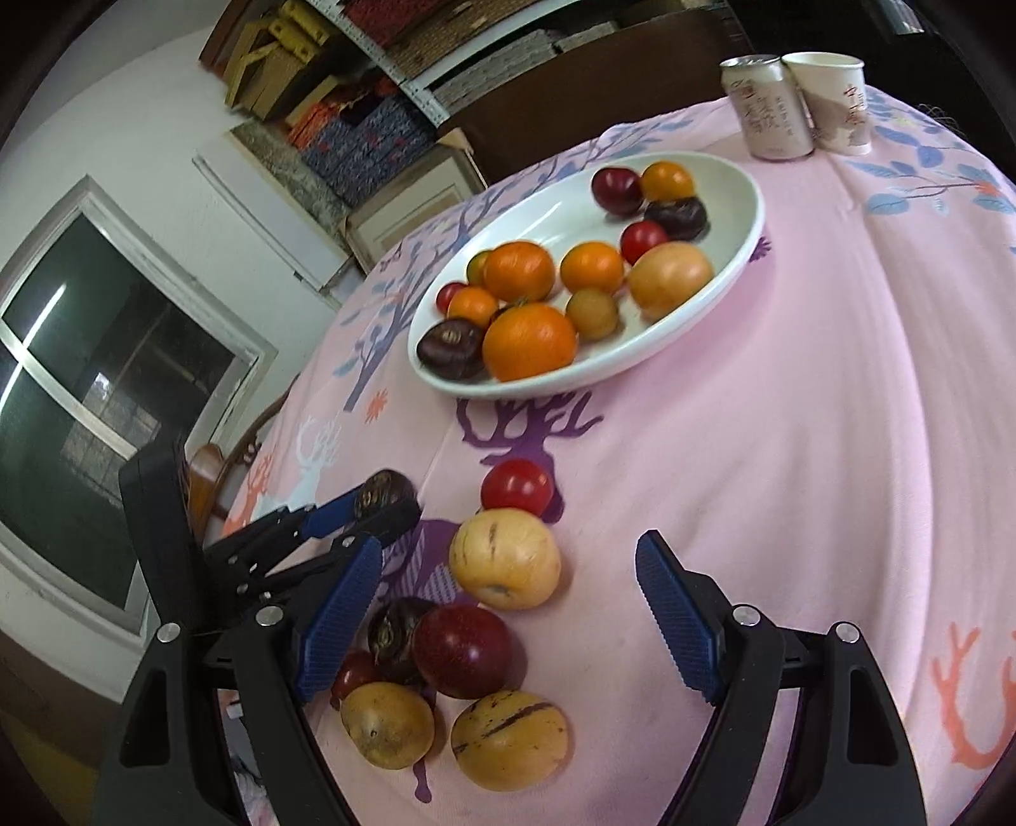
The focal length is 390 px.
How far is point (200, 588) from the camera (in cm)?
11.5
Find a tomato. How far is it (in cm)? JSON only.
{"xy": [516, 483], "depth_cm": 15.8}
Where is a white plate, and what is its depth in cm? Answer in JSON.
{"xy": [562, 216], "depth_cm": 30.2}
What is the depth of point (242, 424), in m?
1.114
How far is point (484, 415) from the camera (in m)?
0.231
